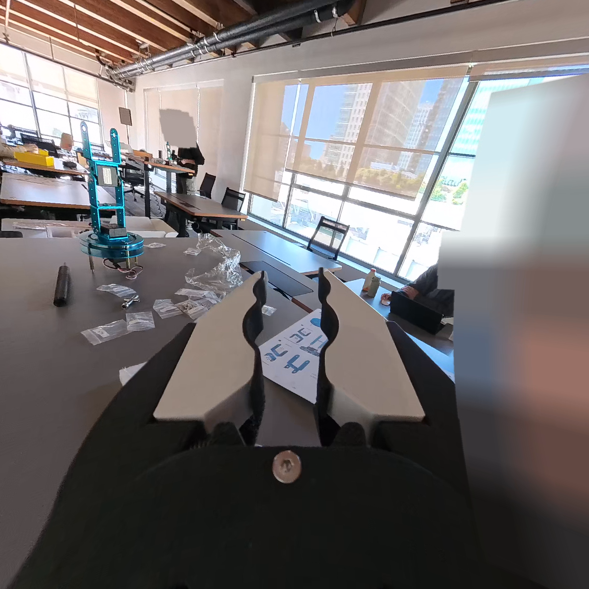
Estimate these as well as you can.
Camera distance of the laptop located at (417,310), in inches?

Depth: 59.2 inches.

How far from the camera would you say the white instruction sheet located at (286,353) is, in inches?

Roughly 17.6 inches from the viewpoint.

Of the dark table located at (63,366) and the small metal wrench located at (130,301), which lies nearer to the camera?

Should be the dark table.

